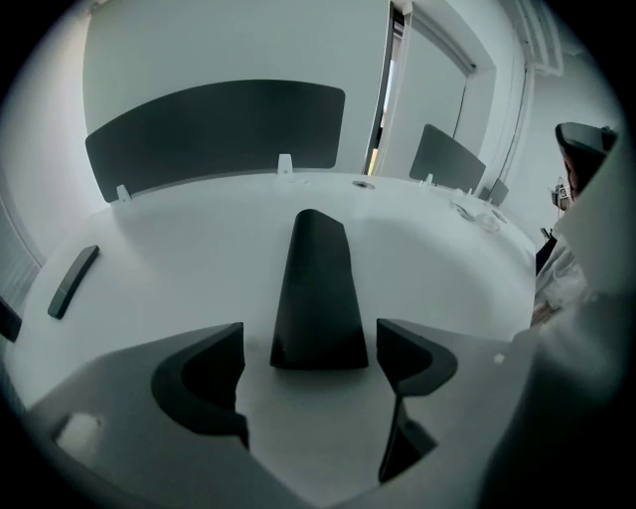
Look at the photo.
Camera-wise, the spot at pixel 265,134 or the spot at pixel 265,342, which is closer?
spot at pixel 265,342
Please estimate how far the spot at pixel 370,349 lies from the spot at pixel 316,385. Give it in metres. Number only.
0.053
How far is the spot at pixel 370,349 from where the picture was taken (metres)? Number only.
0.110
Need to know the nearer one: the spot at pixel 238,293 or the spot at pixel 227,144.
spot at pixel 238,293
